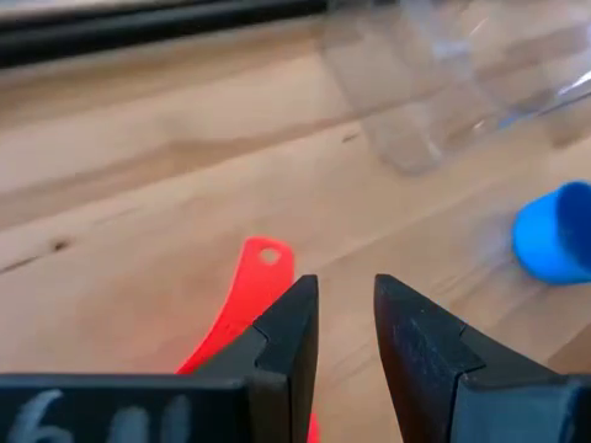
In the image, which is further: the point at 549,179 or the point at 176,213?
the point at 549,179

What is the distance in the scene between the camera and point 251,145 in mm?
273

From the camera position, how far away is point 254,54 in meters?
0.296

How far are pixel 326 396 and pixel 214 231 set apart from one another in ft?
0.394

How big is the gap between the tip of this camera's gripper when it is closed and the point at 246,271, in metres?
0.107

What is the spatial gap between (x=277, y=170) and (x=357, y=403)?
0.157 metres

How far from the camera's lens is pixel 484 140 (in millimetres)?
336

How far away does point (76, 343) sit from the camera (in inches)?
8.26

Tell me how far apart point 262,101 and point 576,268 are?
246mm

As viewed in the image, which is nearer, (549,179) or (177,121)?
(177,121)

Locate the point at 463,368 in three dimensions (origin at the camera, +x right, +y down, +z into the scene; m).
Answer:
(0.025, 0.022, 0.059)

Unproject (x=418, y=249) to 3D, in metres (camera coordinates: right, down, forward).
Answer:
(0.089, 0.020, 0.284)

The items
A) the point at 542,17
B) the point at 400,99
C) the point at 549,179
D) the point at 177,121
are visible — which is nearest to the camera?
the point at 177,121

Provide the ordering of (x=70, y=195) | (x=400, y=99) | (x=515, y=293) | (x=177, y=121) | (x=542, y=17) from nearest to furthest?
1. (x=70, y=195)
2. (x=177, y=121)
3. (x=515, y=293)
4. (x=400, y=99)
5. (x=542, y=17)

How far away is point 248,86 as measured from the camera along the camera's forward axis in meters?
0.286

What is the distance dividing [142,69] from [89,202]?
3.83 inches

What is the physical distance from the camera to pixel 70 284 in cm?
21.7

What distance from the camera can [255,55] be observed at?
0.296 m

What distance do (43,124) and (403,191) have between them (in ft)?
0.779

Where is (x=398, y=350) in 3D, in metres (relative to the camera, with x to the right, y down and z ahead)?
(0.022, 0.027, 0.083)

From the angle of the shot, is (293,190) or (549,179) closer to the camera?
(293,190)

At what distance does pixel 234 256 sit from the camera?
0.246 meters

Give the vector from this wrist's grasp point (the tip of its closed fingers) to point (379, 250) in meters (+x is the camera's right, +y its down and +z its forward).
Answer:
(0.043, 0.000, 0.166)

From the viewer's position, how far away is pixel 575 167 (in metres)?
0.360

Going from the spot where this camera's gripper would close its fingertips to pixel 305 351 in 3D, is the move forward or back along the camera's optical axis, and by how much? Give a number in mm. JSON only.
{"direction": "back", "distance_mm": 39}

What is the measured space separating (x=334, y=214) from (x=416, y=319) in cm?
19.9

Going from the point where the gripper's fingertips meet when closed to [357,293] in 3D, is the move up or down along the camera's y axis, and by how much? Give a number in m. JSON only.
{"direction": "down", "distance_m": 0.027}
